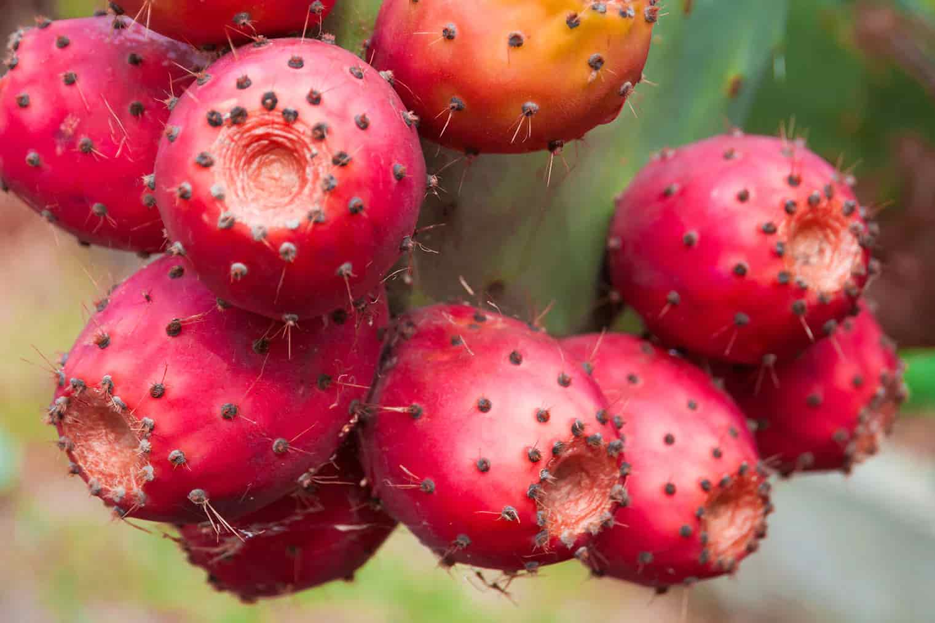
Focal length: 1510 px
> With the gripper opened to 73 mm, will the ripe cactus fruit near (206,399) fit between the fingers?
yep
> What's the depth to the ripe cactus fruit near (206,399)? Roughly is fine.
30 cm
